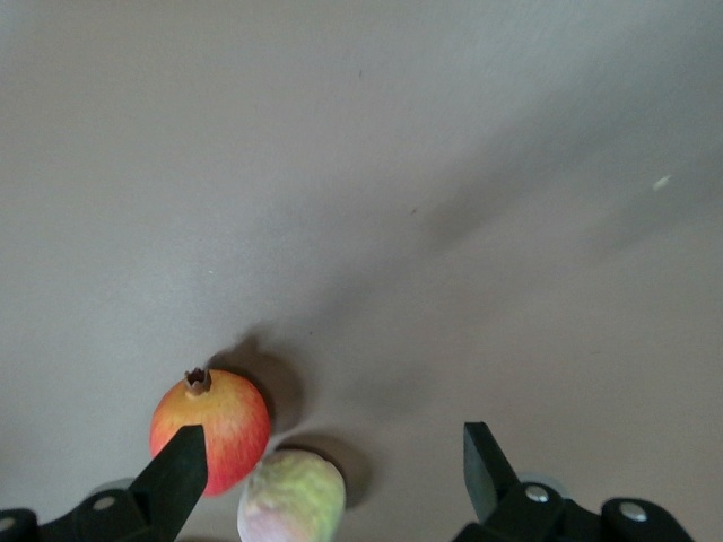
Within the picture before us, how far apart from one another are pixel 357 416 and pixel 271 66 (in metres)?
0.23

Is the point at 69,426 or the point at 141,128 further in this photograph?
the point at 69,426

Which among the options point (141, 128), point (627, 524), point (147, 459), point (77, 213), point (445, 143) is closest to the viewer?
point (627, 524)

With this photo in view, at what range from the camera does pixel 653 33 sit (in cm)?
20.6

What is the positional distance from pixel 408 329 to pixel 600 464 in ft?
0.51

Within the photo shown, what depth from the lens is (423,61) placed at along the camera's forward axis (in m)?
0.23

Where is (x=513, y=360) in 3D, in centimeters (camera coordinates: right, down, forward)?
(9.3, 5.5, 27.2)

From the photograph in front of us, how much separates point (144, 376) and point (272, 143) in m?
0.20

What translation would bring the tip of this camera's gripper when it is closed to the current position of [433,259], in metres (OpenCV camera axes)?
(0.052, -0.068, 0.096)

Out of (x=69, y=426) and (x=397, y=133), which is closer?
(x=397, y=133)

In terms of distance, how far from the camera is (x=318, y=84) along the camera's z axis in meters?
0.24

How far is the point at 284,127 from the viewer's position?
25.0 centimetres

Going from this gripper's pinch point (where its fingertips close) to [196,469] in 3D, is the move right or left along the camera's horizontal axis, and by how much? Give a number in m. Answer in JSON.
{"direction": "left", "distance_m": 0.043}

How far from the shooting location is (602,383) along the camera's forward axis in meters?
0.27

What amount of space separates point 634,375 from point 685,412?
0.130 ft

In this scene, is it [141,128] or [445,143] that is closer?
[445,143]

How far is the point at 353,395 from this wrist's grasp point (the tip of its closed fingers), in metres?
0.14

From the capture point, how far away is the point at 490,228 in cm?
24.8

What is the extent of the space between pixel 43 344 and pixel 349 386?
0.24m

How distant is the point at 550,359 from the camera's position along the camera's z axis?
26.7 centimetres

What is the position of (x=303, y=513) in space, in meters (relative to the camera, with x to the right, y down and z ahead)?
(-0.039, 0.155, 0.280)

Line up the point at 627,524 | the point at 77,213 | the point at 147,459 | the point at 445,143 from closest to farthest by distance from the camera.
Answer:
the point at 627,524 → the point at 445,143 → the point at 77,213 → the point at 147,459

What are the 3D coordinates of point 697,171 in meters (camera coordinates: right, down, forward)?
(0.170, -0.052, 0.221)

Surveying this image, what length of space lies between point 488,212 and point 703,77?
117mm

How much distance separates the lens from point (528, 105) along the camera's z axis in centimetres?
22.5

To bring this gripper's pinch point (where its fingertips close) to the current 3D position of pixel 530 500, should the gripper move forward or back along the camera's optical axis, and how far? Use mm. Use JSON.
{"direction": "back", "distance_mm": 62}

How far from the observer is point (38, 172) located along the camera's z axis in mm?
288
